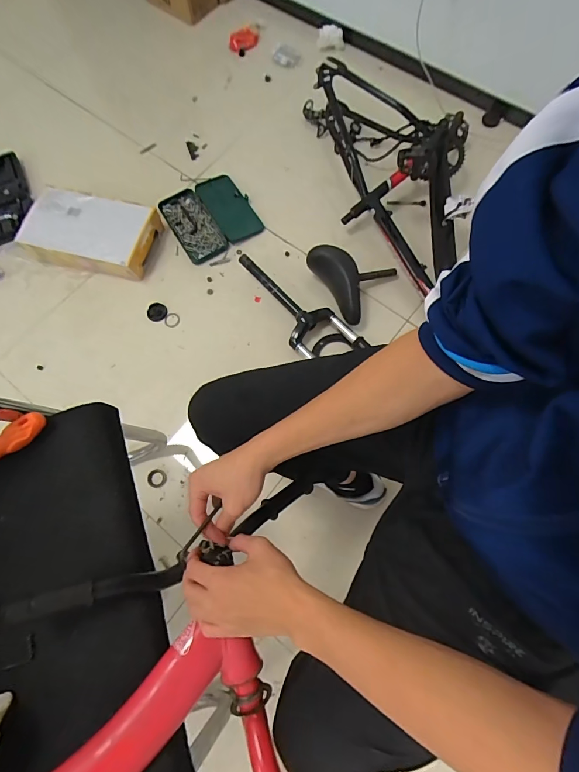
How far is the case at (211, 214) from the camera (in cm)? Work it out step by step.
Endpoints: (175, 237), (247, 197)
Physical size ≈ 24.6 cm
Apparent size = √((247 - 175)² + (237 - 197)²) = 82 px
Focal length ≈ 380 px
Distance = focal length · physical size / apparent size = 380 · 24.6 / 82 = 114.0 cm
